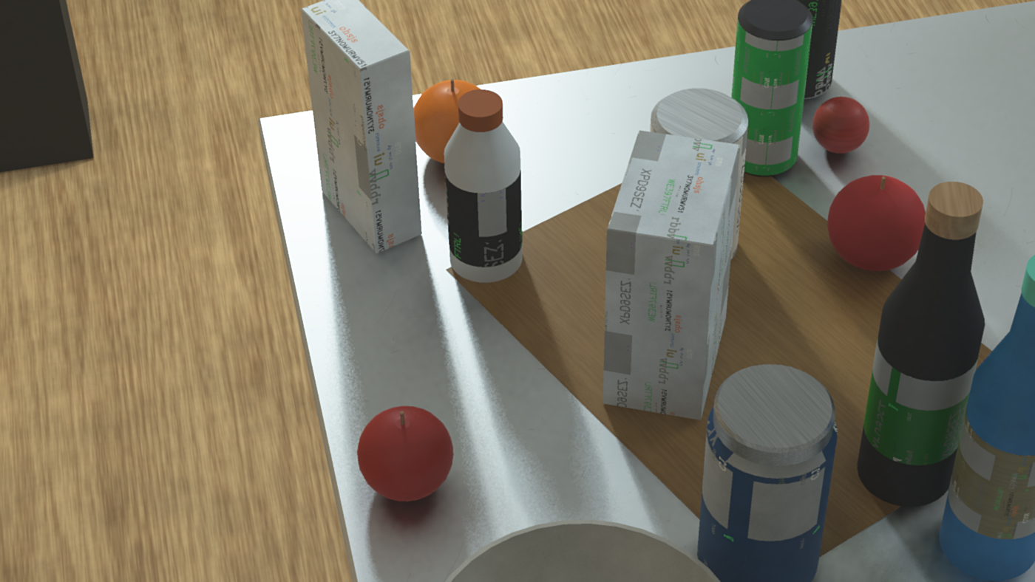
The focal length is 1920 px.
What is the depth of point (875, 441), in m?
1.185
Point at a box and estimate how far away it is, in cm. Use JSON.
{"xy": [668, 273], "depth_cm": 117.8}
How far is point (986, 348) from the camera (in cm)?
130.5
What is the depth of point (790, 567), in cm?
112.7
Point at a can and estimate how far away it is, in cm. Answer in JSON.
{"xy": [772, 80], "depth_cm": 137.1}
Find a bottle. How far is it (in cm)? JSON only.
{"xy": [483, 191], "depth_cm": 130.1}
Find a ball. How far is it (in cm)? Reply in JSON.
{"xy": [840, 125], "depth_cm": 142.7}
